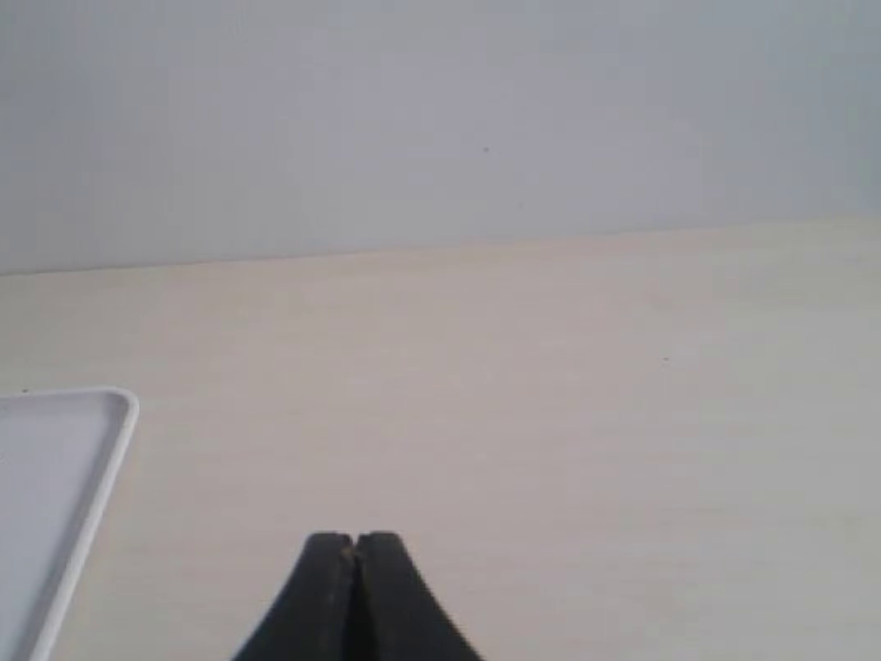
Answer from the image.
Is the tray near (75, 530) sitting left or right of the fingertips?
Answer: Looks like left.
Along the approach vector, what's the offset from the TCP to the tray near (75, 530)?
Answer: 25.9 centimeters along the approach axis.
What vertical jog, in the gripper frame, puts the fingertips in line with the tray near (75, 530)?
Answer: It's 15.2 centimeters down.
